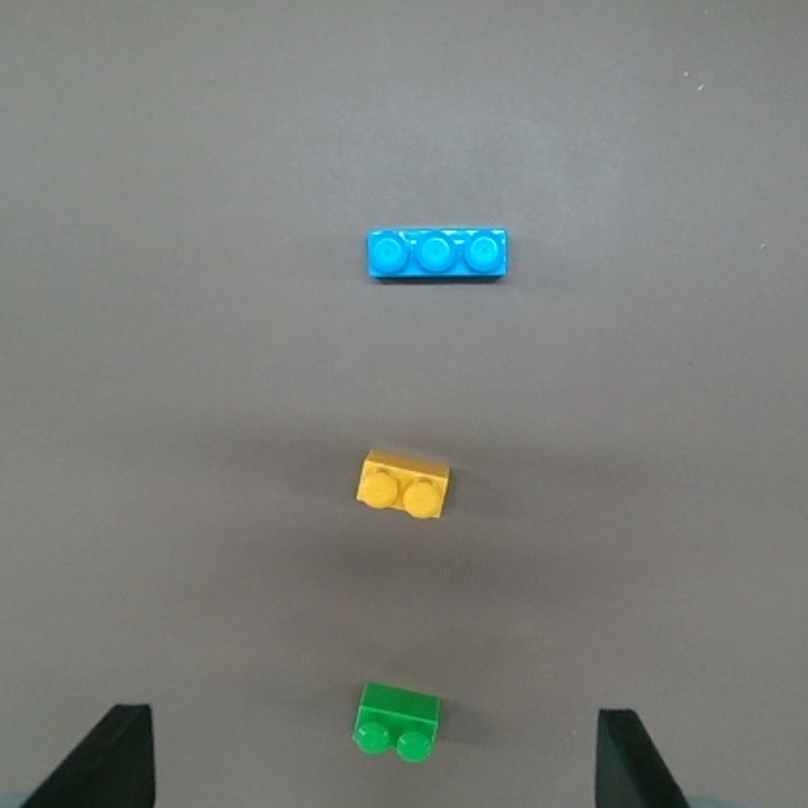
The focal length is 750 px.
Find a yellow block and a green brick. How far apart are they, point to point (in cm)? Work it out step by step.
Yellow block: pixel (396, 481), depth ≈ 54.0 cm
Green brick: pixel (396, 717), depth ≈ 58.0 cm
Offset in the image plane ≈ 18.5 cm
Depth offset = 58.0 − 54.0 = 4.0 cm
Distance = √(offset in the image plane² + depth offset²) = √(18.5² + 4.0²) = 18.9 cm
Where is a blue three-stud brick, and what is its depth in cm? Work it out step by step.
Position in the image: (402, 252)
Edges: (369, 253), (506, 253)
Size in pixels = 506 − 369 = 137 px
Real size ≈ 9.1 cm
Depth = focal length × real size / size in pixels = 750 × 9.1 / 137 = 49.8 cm
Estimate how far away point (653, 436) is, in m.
0.568
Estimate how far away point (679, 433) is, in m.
0.566
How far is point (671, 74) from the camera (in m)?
0.514
